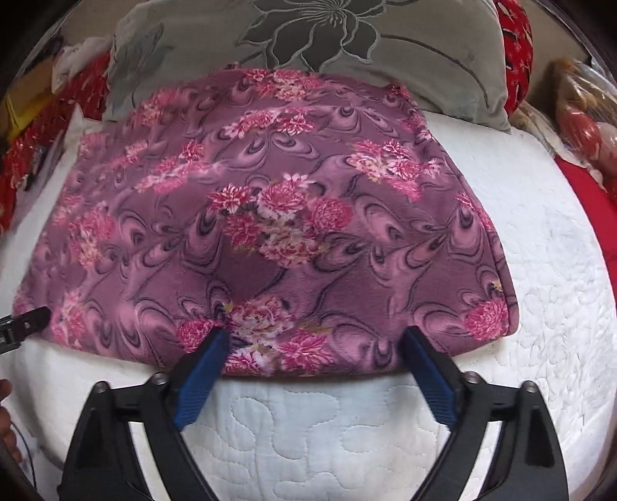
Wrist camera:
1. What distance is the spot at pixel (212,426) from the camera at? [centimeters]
9.7 centimeters
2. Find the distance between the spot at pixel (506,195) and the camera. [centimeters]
17.0 centimeters
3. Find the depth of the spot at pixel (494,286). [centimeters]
11.0 centimeters
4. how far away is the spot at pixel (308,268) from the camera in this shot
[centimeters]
12.0 centimeters
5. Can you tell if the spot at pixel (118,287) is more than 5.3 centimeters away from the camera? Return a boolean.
true
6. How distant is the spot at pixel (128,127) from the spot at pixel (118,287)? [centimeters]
21.0 centimeters
